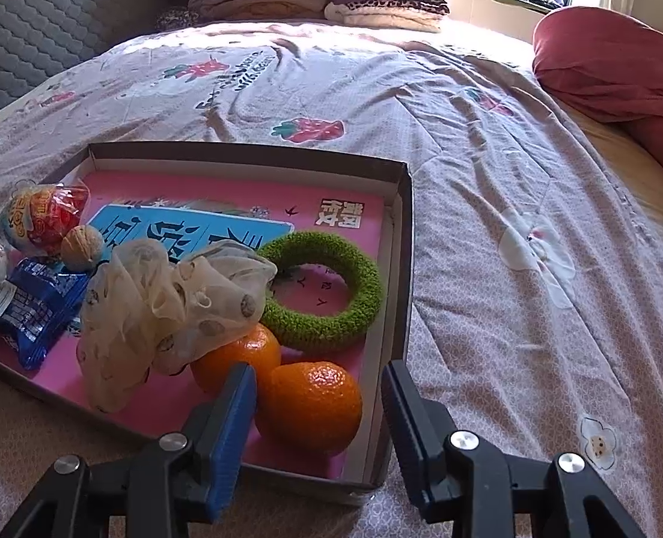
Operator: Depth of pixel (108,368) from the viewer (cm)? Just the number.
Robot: 11.2
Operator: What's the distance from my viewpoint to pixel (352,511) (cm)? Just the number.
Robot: 12.7
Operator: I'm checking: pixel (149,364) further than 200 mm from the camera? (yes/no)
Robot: No.
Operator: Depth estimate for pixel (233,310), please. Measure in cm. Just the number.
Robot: 12.6
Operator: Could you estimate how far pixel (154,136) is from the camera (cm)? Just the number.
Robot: 35.8
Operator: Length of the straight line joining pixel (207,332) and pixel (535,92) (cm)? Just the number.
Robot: 58.6
